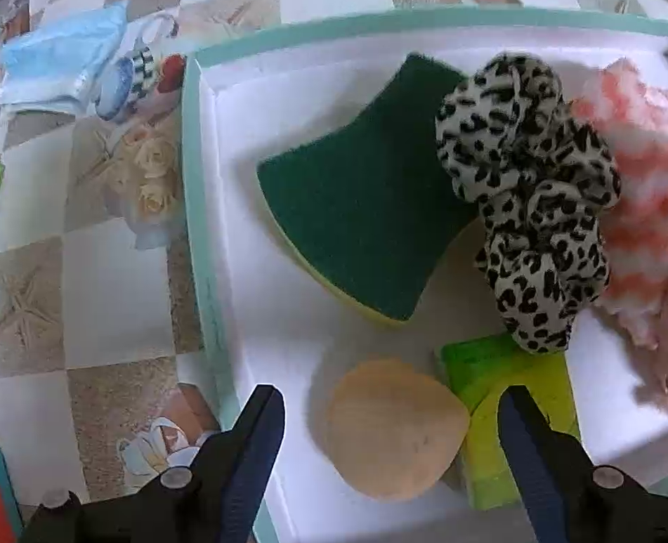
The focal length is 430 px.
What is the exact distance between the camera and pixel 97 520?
0.214 ft

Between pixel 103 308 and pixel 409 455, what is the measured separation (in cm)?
14.6

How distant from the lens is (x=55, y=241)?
18.8 cm

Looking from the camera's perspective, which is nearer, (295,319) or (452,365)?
(452,365)

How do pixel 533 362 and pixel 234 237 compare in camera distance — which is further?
pixel 234 237

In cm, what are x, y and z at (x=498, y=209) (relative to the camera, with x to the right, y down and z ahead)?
(5.4, -2.1, 13.4)

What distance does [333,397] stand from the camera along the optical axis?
150mm

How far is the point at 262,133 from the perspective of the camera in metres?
0.188

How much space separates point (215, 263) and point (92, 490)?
4.91 inches

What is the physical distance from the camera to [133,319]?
0.177 m

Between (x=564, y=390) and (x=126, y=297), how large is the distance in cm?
18.5

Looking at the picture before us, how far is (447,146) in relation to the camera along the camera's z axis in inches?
4.90

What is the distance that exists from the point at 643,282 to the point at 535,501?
0.106 metres

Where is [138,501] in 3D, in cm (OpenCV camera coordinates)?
(-3.8, 4.2, 6.7)

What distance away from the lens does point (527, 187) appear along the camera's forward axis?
128 millimetres

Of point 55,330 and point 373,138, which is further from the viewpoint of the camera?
point 55,330

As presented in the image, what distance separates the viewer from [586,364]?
0.524 ft

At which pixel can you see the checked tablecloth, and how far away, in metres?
[95, 293], 0.180 metres
